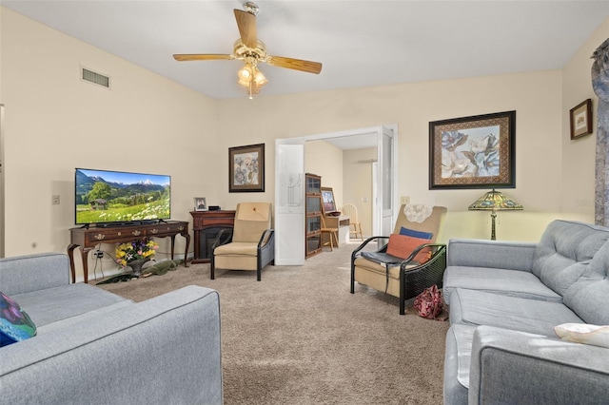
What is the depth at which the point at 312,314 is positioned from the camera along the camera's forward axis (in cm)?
260

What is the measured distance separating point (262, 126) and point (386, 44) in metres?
2.51

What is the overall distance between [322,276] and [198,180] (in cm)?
274

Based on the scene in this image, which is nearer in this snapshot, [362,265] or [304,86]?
[362,265]

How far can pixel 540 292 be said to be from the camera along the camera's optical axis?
5.97ft

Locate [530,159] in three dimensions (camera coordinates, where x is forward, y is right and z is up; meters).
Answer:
(3.61, 2.83, 0.54)

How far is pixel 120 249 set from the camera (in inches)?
143

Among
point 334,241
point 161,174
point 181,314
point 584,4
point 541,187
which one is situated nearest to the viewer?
point 181,314

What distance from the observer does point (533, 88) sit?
3611 mm

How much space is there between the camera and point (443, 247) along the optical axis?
289cm

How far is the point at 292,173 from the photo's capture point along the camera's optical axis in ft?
15.2

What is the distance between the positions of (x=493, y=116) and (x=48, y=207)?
5.44 metres

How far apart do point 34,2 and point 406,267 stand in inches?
167

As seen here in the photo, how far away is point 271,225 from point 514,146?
353 cm

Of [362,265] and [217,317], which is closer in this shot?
[217,317]

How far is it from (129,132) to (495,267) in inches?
180

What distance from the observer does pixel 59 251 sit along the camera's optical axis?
3.26 metres

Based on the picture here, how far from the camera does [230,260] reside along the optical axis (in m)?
3.77

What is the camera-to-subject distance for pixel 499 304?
5.28ft

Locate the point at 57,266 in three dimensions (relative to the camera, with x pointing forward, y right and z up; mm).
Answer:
(1871, -1603, -417)

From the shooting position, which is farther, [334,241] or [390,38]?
[334,241]

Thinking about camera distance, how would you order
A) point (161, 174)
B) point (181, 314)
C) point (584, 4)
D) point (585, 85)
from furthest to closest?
1. point (161, 174)
2. point (585, 85)
3. point (584, 4)
4. point (181, 314)

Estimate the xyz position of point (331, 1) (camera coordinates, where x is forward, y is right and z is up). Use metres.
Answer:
(2.51, 0.24, 1.75)
